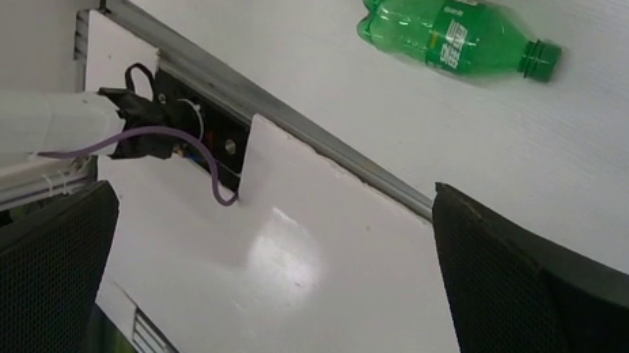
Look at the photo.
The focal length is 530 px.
[request] Tell me the sideways distance I'd have to cover to line up with the green bottle at <463, 35>. Report lengths in centimeters.
[reply] 13 cm right to line up with the green bottle at <463, 35>.
[request] Am I to the right of the green cap at <542, 56>, meaning I should slide left?
[reply] no
[request] Along the approach axis, how far is the green bottle at <463, 35> ahead of the jaws, in centimeters?
[reply] 23 cm ahead.
[request] If we only count the gripper's forward direction, how far is the green cap at <542, 56> from the fingertips, in centimeters?
[reply] Roughly 22 cm ahead of the tips.
